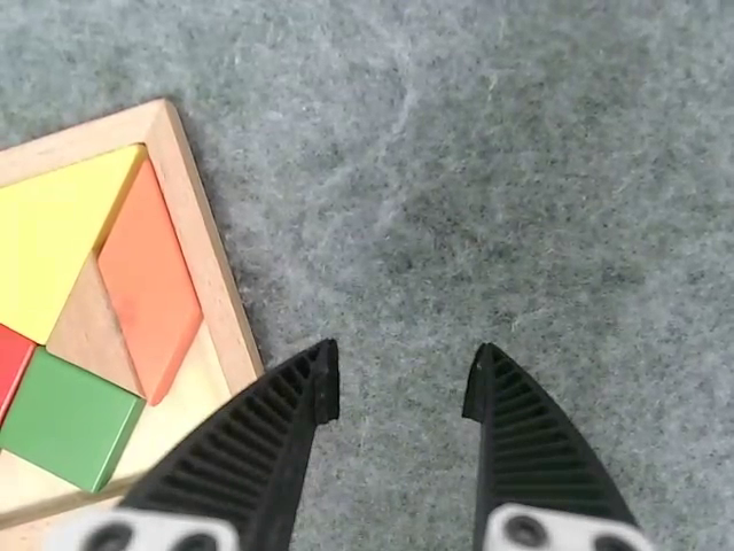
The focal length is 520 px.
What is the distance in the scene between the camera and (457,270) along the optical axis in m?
0.169

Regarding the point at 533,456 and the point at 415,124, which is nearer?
the point at 533,456

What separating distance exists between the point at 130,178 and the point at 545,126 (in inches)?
5.16

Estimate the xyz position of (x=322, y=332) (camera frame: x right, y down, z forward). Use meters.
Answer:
(-0.013, 0.021, 0.172)

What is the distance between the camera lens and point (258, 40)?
6.52 inches

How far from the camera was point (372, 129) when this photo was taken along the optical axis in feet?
0.544

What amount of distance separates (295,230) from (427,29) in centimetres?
7.5

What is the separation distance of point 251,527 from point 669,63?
173 millimetres

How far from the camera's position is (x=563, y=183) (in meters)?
0.166

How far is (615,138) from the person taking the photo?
0.164 meters

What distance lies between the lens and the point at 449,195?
0.548 feet

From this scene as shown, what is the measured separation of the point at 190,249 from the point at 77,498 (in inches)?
3.77

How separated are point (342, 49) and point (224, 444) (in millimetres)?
125

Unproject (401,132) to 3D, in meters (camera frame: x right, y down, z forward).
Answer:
(0.013, -0.043, 0.166)

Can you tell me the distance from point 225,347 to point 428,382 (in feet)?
0.220

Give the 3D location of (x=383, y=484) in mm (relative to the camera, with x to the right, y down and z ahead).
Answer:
(7, 72, 176)

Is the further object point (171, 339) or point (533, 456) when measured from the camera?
point (171, 339)

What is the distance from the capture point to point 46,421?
174 mm

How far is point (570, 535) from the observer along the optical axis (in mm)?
76

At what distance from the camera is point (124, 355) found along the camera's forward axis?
0.559ft
